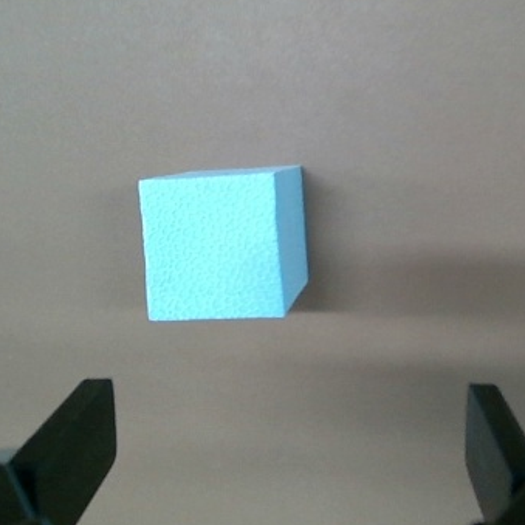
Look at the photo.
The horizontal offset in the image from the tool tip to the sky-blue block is 34 millimeters to the left.
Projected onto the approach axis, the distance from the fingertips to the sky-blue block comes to 87 millimeters.
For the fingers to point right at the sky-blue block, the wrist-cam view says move up.
